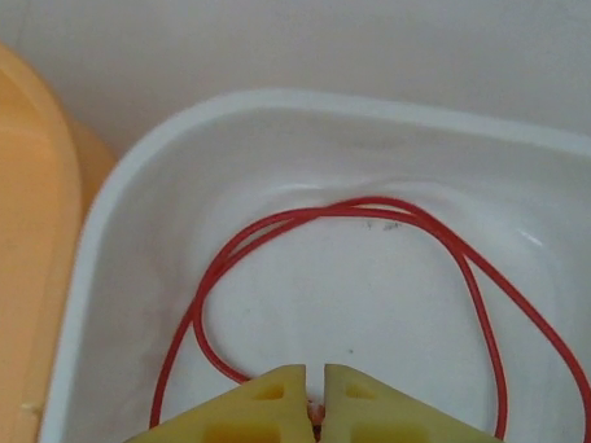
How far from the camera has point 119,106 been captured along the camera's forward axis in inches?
7.68

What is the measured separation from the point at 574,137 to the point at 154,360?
0.145m

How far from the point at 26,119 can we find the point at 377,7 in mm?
135

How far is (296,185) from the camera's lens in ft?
0.596

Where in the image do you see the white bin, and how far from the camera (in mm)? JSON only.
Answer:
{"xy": [288, 112], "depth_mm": 125}

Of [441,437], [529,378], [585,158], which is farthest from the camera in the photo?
[529,378]

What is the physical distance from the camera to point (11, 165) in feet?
0.622

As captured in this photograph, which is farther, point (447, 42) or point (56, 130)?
point (447, 42)

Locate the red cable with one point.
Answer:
(429,226)

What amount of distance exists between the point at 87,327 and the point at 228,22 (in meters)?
0.124

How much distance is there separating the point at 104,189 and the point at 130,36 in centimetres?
9.5

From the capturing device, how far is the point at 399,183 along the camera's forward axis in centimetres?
17.3

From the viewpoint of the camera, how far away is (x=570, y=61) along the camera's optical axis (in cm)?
18.4

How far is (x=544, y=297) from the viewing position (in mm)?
174

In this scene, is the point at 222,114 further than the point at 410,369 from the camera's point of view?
No

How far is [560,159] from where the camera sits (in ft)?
0.405

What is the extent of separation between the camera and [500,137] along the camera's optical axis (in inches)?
4.74

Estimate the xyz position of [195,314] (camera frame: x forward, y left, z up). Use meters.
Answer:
(0.182, 0.036, -0.033)

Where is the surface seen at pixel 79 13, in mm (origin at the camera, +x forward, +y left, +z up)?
(198, 84, 81)
